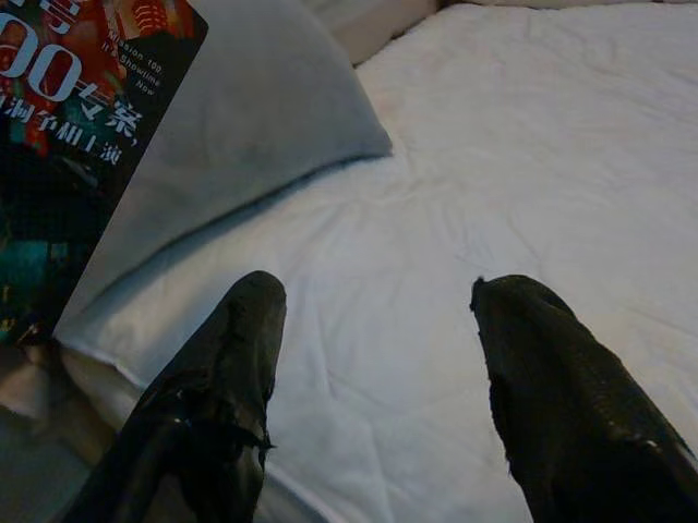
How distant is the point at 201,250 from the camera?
0.422 meters

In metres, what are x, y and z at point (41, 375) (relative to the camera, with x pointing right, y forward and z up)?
(-0.330, 0.483, -0.126)

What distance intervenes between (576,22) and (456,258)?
0.748m

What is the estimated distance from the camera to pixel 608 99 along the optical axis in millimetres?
597

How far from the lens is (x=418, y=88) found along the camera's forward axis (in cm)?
67.7

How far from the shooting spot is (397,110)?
0.622 meters

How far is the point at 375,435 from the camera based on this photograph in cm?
29.7

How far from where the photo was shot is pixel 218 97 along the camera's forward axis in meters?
0.389

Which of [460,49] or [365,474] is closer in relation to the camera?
[365,474]

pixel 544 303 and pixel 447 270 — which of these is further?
pixel 447 270

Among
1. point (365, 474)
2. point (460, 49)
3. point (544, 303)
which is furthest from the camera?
point (460, 49)

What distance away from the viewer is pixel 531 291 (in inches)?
3.39

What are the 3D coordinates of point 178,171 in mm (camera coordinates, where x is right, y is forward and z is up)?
(-146, 385, 76)

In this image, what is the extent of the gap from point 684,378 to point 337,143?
0.375 meters

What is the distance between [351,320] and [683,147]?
0.433 metres

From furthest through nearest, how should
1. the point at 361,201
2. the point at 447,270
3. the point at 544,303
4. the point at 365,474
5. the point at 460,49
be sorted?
the point at 460,49, the point at 361,201, the point at 447,270, the point at 365,474, the point at 544,303

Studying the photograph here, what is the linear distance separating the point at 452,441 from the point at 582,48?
0.749 meters

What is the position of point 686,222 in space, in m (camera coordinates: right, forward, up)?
(0.304, 0.395, 0.033)

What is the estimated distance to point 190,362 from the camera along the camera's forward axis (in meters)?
0.068

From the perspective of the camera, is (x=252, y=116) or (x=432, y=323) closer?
(x=432, y=323)

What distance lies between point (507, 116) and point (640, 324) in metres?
0.357

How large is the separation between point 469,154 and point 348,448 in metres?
0.359

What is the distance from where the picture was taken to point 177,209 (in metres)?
0.406
